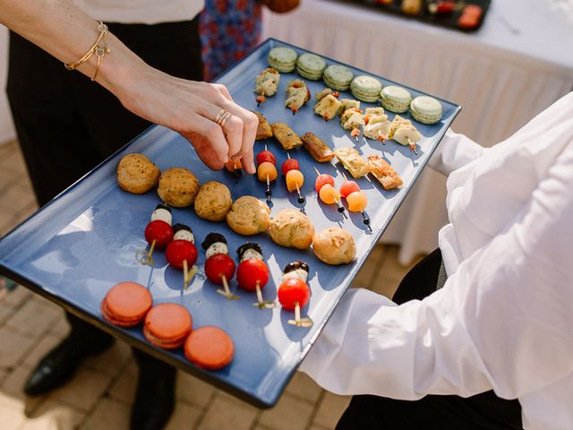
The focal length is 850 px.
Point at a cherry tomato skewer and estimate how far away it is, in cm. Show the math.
Position in the image: (350, 193)
Endpoints: (341, 172), (371, 232)
Size in the image = √((371 - 341)² + (232 - 172)²) = 67 px
Actual size ≈ 7.0 cm
Distance = focal length · actual size / size in the image = 850 · 7.0 / 67 = 88.8 cm
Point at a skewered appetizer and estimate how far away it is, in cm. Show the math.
Position in the image: (218, 263)
Endpoints: (210, 233), (228, 299)
Size in the image = √((228 - 210)² + (299 - 233)²) = 68 px
Actual size ≈ 6.6 cm
Distance = focal length · actual size / size in the image = 850 · 6.6 / 68 = 82.5 cm
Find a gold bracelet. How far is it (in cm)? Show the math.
Position in the image: (93, 50)
Endpoints: (74, 69), (106, 26)
Size in the image = √((106 - 74)² + (69 - 26)²) = 54 px
Actual size ≈ 5.4 cm
Distance = focal length · actual size / size in the image = 850 · 5.4 / 54 = 85.0 cm
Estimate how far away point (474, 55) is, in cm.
129.2
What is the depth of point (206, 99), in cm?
87.2
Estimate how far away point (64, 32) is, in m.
0.850
